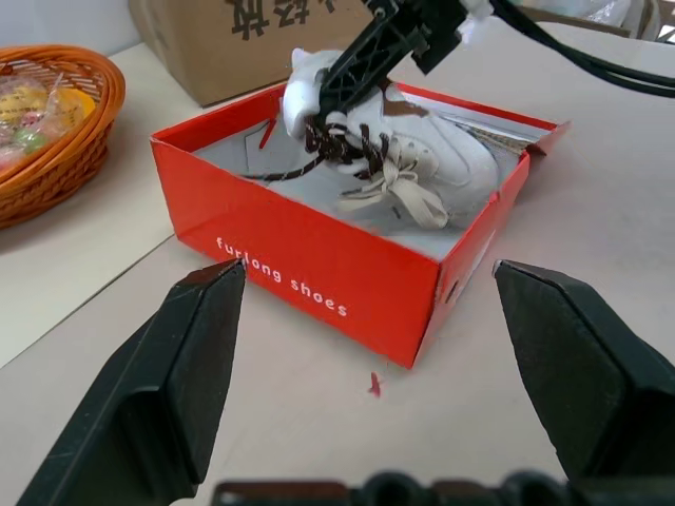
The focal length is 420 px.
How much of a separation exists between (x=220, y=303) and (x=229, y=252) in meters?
0.20

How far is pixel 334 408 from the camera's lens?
23.9cm

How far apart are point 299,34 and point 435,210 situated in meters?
0.35

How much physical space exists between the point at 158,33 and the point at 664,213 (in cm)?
55.3

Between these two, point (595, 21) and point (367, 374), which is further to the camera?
point (595, 21)

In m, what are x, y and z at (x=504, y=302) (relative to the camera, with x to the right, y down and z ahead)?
(0.040, 0.012, 0.100)

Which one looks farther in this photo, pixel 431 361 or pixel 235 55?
pixel 235 55

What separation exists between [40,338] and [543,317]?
32.9 cm

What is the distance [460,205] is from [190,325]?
0.24 metres

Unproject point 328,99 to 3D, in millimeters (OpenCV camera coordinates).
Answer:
(-5, -95, 256)

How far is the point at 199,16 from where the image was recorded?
0.43 metres

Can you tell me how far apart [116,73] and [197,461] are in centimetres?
45.7

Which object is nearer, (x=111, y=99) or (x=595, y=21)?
(x=111, y=99)

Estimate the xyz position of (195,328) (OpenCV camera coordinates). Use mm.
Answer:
(-23, 12, 69)

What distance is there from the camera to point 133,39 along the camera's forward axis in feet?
2.04

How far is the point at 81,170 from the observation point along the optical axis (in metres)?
0.39

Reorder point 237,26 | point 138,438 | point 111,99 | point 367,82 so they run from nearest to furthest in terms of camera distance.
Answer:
point 138,438 → point 367,82 → point 111,99 → point 237,26

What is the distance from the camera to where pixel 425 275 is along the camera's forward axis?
0.619 feet

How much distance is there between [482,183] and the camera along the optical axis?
273mm

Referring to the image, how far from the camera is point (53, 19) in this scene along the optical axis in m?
0.54

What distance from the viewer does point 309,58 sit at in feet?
0.91

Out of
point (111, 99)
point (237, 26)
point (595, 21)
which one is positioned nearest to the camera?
point (111, 99)

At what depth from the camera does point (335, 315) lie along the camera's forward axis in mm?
249
